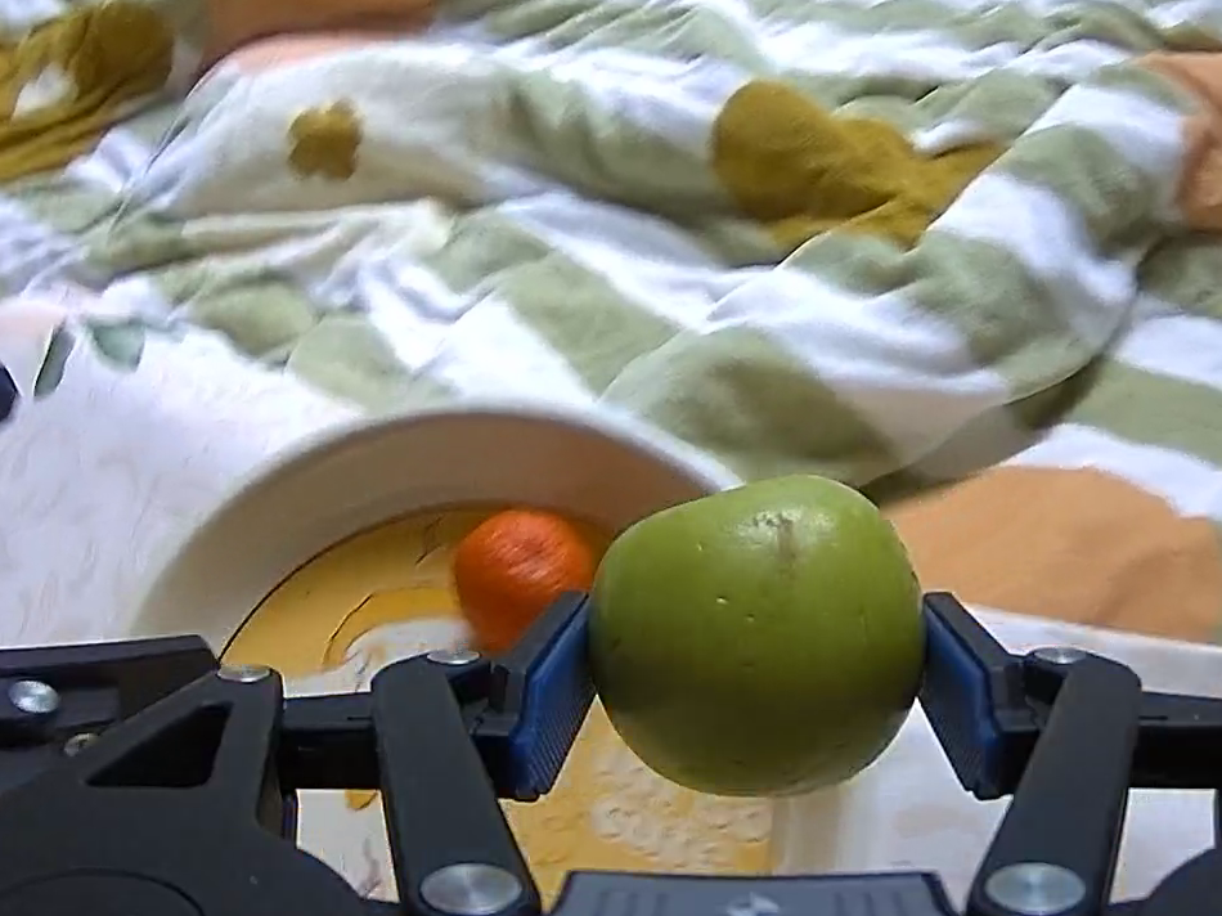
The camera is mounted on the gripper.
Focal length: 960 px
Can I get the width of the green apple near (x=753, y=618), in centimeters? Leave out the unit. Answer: 4.4
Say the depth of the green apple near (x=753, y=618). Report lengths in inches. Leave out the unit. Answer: 4.5
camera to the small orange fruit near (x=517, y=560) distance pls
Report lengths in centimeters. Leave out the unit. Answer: 21.8
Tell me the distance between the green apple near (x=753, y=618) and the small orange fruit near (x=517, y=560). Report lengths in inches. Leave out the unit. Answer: 4.6
